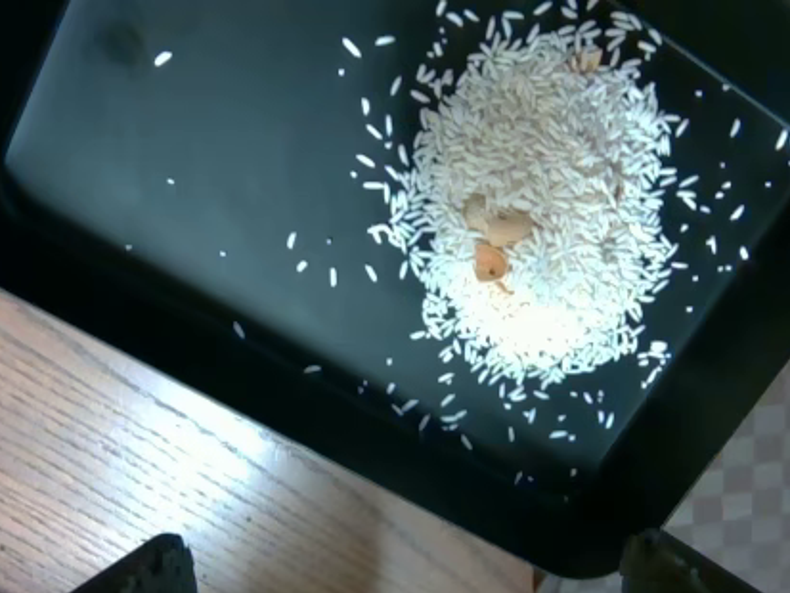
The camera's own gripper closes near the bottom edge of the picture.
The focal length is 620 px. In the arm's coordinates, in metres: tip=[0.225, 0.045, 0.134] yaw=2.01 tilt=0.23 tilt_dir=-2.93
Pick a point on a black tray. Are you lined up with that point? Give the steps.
Black tray: at (37, 219)
Where the gripper would land: (383, 346)
Offset right in the image ~ -0.122 m
Offset up in the image ~ 0.046 m
Image right, in the arm's axes = (cos(yaw), sin(yaw)) = (cos(2.01), sin(2.01)) = (-0.425, 0.905)
Image up, in the arm's axes = (-sin(yaw), cos(yaw)) = (-0.905, -0.425)
Move = offset right * image right + offset up * image up = -0.122 * (-0.425, 0.905) + 0.046 * (-0.905, -0.425) = (0.010, -0.130) m
New position = tip + move = (0.225, 0.045) + (0.010, -0.130) = (0.235, -0.085) m
Length of the move = sqrt(0.010**2 + (-0.130)**2) = 0.130 m
Lined up (within 0.02 m)? 0.130 >= 0.02, so no
